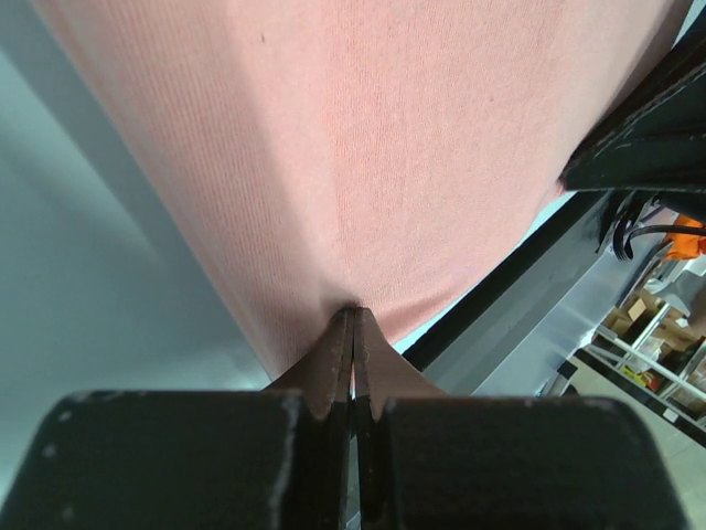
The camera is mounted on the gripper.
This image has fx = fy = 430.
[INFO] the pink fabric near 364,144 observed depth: 10.5 cm.
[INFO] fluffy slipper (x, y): Fluffy slipper not visible.
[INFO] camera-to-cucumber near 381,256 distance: Cucumber not found.
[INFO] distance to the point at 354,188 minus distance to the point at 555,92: -3.5 cm.
